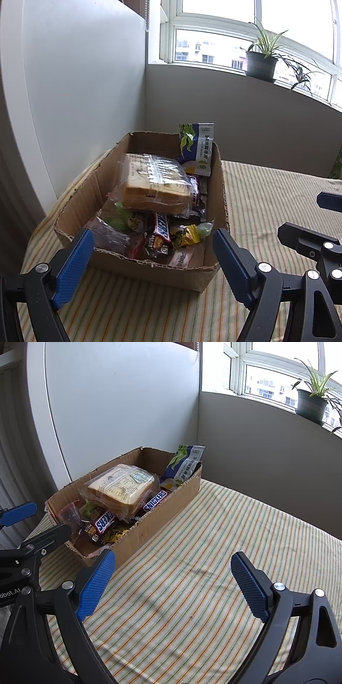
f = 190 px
What distance separates the cardboard box @ (157, 266) from the camera in cm? Roughly is fine.
13

Please give distance of the cardboard box @ (157, 266) from the spot at pixel (277, 161). (Unit: cm) Roughly is fine.
90

Depth to the white panel @ (73, 86), please. (Unit: cm) Roughly is fine.
25

The spot at pixel (7, 164) is it farther from camera than the spot at pixel (296, 258)? Answer yes or no.
no

What's the length of the vector from the spot at pixel (8, 207) to the white panel @ (73, 86) in cm? Roughly is fine.
23

